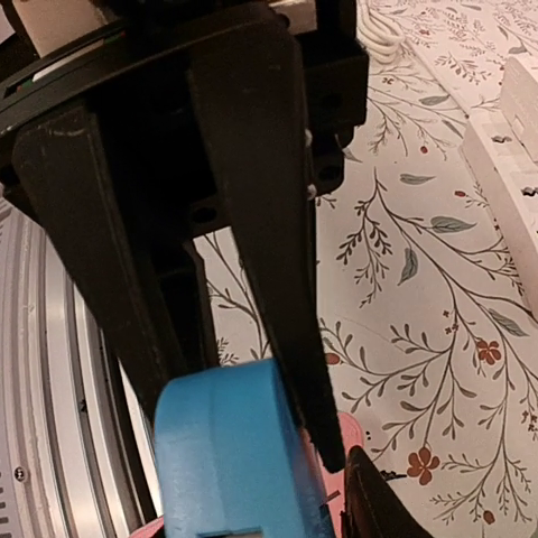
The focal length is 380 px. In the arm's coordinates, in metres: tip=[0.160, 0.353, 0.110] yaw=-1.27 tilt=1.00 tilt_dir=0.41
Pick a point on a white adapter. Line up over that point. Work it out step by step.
White adapter: at (535, 103)
Spot straight below the gripper: (286, 464)
Offset right in the image ≈ 0.157 m
Offset up in the image ≈ 0.179 m
Image right, in the arm's axes = (cos(yaw), sin(yaw)) = (cos(-1.27), sin(-1.27)) = (0.296, -0.955)
Image up, in the arm's axes = (-sin(yaw), cos(yaw)) = (0.955, 0.296)
Move = offset right * image right + offset up * image up = 0.157 * (0.296, -0.955) + 0.179 * (0.955, 0.296) = (0.217, -0.097) m
New position = tip + move = (0.160, 0.353) + (0.217, -0.097) = (0.377, 0.256) m
Distance to move = sqrt(0.217^2 + (-0.097)^2) = 0.238 m
Lined up already (within 0.02 m)? 0.238 >= 0.02, so no
